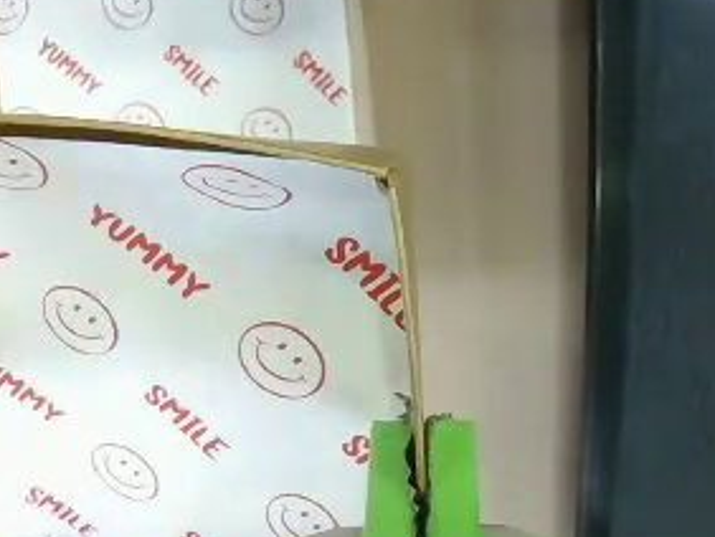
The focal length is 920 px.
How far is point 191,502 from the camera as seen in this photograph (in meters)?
0.186

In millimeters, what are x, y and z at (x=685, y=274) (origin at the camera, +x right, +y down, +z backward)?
(118, 3, -317)

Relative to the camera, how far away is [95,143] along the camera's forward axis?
143 millimetres

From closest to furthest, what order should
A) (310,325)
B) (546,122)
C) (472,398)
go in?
(310,325), (546,122), (472,398)

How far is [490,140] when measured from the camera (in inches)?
11.94

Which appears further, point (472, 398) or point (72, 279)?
point (472, 398)

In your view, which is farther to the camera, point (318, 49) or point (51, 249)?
point (318, 49)

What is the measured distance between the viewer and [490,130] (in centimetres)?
30.1

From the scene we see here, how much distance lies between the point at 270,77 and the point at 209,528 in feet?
0.527

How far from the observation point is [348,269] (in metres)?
0.145

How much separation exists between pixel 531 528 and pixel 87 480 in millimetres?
253

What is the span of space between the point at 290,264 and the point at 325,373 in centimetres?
2.2

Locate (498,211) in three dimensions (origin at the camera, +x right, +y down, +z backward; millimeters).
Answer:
(49, -20, -316)

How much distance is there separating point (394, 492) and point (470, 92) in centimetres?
19.6

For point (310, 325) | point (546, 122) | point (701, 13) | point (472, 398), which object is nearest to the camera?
point (310, 325)

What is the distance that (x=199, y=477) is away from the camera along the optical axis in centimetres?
18.1

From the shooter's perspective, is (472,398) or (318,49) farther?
(472,398)

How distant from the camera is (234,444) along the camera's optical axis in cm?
17.2

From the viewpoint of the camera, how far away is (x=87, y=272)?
0.514ft

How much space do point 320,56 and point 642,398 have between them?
0.180 m

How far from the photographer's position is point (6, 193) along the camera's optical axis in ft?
0.496

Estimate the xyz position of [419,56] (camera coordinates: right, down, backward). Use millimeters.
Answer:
(20, -68, -291)
